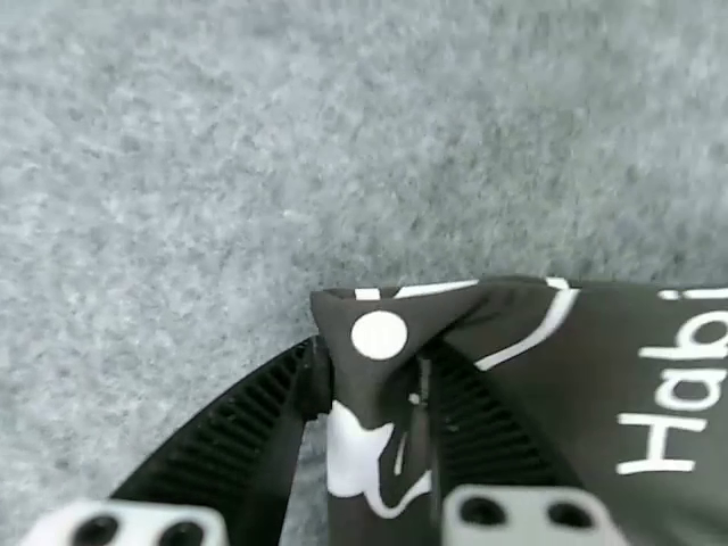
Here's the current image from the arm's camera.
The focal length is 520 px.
camera depth of the surface at 145,274: 5.1 inches
the surface at 345,263–the surface at 249,160 distance: 1.4 inches
the surface at 345,263 camera range: 5.4 inches
the surface at 43,324 depth estimate: 5.0 inches
